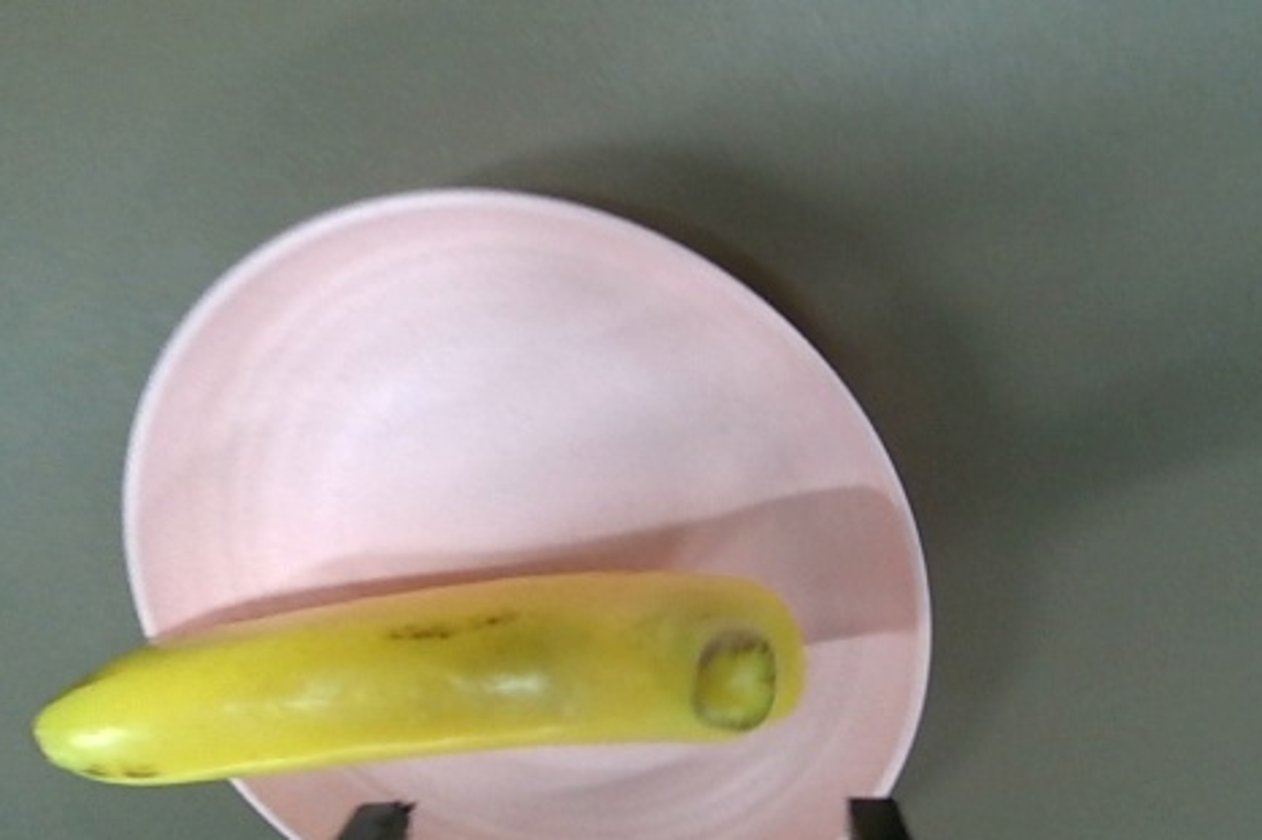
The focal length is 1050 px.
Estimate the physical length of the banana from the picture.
178 millimetres
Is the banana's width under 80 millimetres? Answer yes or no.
yes
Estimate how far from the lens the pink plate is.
250 millimetres
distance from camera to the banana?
217 millimetres
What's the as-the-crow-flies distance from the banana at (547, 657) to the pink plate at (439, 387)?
74 millimetres
